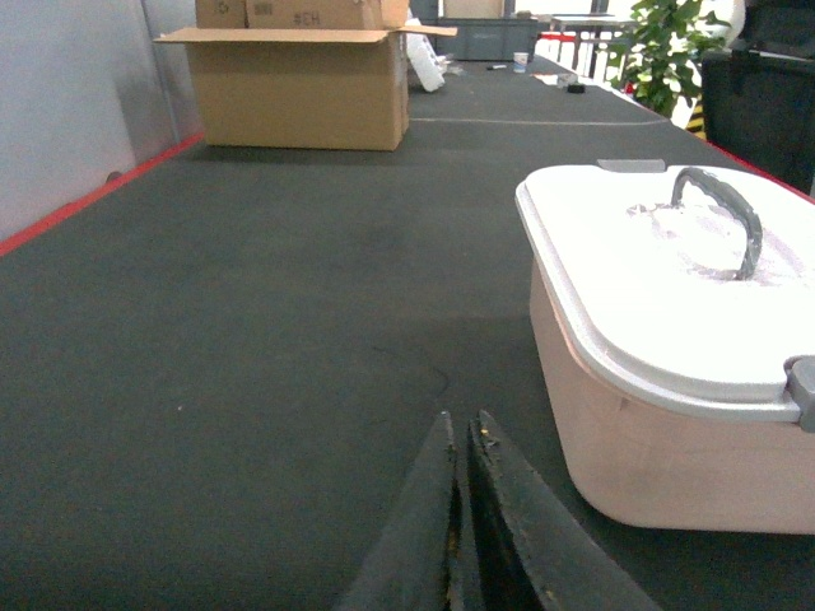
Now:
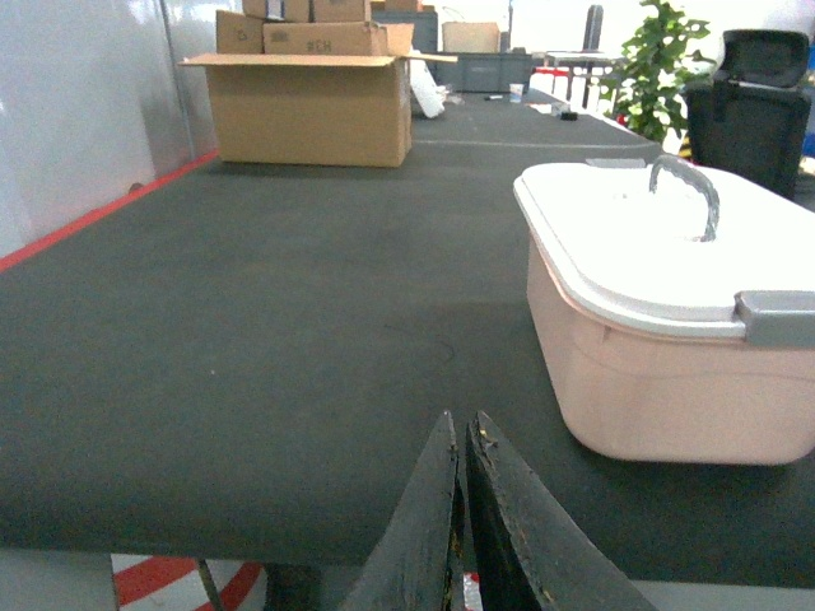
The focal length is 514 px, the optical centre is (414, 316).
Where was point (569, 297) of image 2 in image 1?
[579, 356]
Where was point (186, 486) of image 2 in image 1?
[141, 557]
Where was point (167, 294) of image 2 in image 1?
[137, 308]
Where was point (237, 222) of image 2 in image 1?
[218, 218]
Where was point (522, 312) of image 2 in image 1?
[524, 329]
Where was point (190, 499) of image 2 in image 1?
[145, 574]
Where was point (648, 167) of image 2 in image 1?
[670, 172]
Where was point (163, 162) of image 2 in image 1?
[144, 147]
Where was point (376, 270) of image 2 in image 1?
[365, 276]
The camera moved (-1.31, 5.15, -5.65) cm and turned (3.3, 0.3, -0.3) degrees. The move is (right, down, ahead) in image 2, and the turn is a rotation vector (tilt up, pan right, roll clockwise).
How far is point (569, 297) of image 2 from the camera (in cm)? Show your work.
In image 1: (579, 356)
Lens distortion: small
With the camera's turn undone = (579, 356) rotated by (-3.3, -0.3, 0.3) degrees = (577, 387)
Shift in y = 387 − 297 = 90 px
Pixels from centre = 387 − 316 = 71 px
Depth = (focal length × move down − pixels from centre × move ahead) ÷ shift = (514 × 5.15 − 71 × (-5.65)) ÷ 90 = (2647.1 − (-401.15)) ÷ 90 = 3048.25 ÷ 90 = 33.9 cm
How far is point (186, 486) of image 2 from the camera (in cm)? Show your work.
In image 1: (141, 557)
Lens distortion: small
With the camera's turn undone = (141, 557) rotated by (-3.3, -0.3, 0.3) degrees = (128, 593)
Shift in y = 593 − 486 = 107 px
Pixels from centre = 593 − 316 = 277 px
Depth = (focal length × move down − pixels from centre × move ahead) ÷ shift = (514 × 5.15 − 277 × (-5.65)) ÷ 107 = (2647.1 − (-1565.05)) ÷ 107 = 4212.15 ÷ 107 = 39.4 cm
